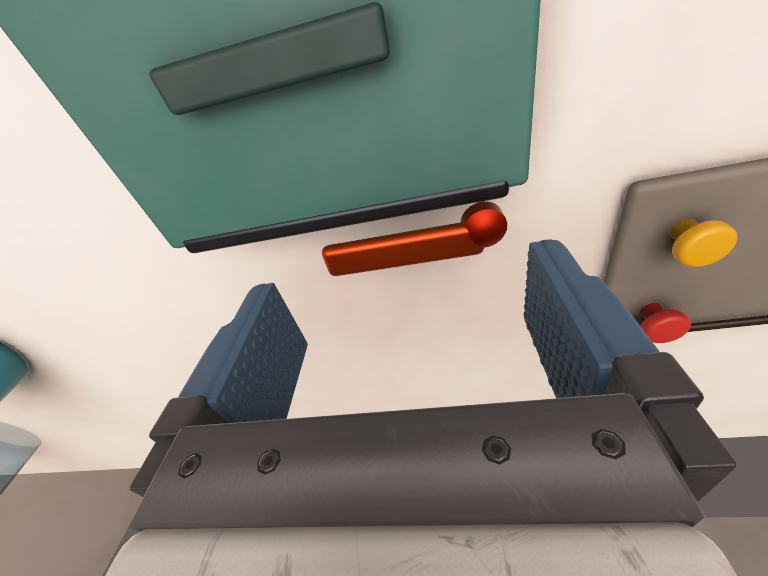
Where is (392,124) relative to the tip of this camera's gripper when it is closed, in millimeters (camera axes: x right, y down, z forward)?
(-3, -83, 23)

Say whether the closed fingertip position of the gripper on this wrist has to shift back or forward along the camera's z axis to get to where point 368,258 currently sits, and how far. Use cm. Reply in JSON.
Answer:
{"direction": "forward", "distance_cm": 2.9}

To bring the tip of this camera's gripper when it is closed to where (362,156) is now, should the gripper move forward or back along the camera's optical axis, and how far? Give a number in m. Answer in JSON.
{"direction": "forward", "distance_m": 0.034}

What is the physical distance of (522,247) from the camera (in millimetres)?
259

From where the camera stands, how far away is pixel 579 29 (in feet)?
0.56

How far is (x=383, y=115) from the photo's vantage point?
5.98 inches

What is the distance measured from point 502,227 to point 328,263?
0.09 metres

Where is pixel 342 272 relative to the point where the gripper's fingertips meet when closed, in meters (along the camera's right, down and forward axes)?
(-0.029, -0.013, 0.036)

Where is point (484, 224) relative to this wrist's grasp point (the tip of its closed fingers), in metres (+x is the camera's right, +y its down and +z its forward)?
(0.037, -0.033, 0.013)

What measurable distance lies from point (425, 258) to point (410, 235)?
0.01 m

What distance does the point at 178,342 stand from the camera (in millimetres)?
356

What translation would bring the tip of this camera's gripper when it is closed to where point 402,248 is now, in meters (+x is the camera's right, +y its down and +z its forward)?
(0.002, -0.024, 0.025)

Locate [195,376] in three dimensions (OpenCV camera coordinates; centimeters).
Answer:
(-5.6, 2.6, 9.6)

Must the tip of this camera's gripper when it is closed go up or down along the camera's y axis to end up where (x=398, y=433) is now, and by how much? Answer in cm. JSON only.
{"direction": "down", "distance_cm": 2.3}

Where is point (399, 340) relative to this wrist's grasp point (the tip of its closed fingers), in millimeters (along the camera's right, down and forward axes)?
(9, 50, 207)

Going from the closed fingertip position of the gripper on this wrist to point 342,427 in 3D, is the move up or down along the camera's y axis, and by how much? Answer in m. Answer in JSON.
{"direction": "down", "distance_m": 0.023}

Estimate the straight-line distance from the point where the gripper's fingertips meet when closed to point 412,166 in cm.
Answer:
7.7

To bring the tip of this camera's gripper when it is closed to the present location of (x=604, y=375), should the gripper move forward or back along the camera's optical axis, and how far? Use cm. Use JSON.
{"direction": "back", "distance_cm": 5.8}

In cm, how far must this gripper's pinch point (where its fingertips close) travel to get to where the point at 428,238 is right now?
3.8

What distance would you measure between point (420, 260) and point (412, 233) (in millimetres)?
14
